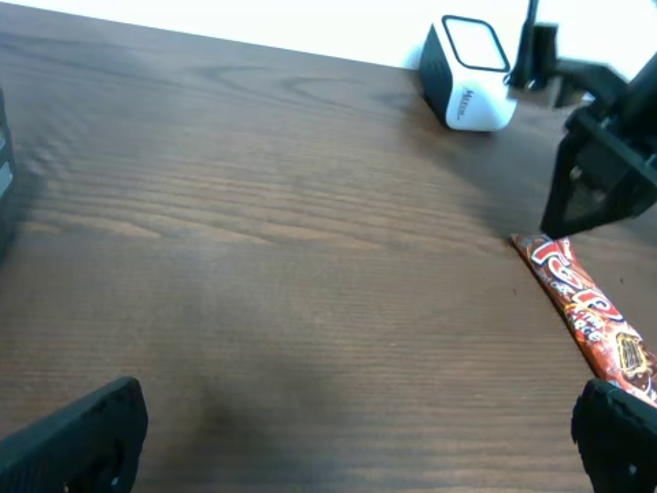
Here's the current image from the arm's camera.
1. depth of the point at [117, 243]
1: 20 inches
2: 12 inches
2
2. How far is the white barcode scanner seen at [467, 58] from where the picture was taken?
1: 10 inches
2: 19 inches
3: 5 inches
2
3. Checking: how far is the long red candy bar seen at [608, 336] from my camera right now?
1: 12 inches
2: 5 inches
1
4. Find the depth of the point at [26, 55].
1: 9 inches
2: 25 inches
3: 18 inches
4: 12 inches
3
